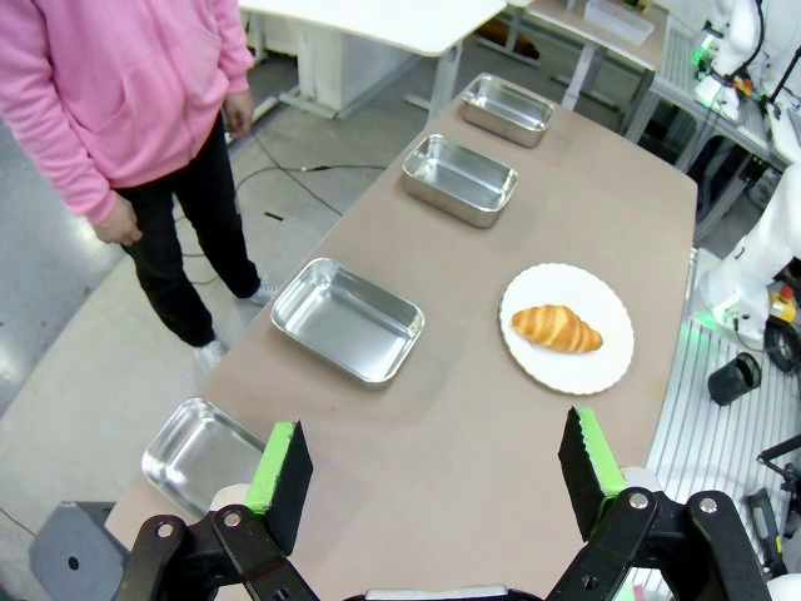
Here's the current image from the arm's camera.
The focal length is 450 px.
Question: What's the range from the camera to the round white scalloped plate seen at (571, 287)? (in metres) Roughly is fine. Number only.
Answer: 0.70

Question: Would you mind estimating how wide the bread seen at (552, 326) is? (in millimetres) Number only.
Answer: 66

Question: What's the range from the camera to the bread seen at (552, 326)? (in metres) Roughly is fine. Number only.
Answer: 0.62

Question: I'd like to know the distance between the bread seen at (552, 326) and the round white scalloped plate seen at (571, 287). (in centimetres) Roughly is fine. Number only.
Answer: 11

